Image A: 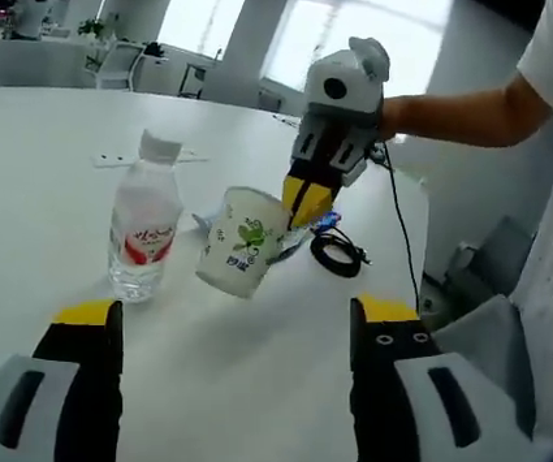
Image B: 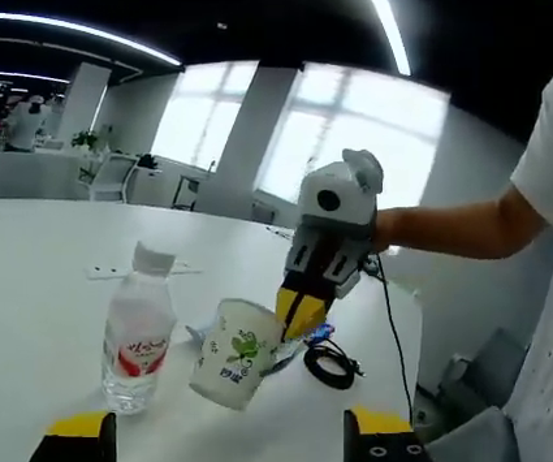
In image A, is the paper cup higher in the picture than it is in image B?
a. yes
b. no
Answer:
a.
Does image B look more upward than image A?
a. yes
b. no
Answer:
a.
